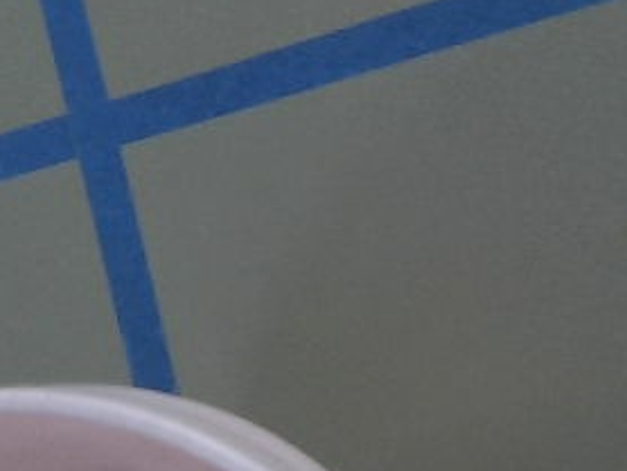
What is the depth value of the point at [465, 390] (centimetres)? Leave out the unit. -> 20.3
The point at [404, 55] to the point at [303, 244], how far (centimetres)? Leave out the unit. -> 4.3
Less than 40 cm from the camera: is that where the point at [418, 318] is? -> Yes.
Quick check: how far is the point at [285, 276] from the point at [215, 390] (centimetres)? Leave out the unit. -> 2.9
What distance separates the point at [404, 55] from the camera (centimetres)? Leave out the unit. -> 20.3
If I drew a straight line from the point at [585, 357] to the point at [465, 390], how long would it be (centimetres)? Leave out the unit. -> 2.4
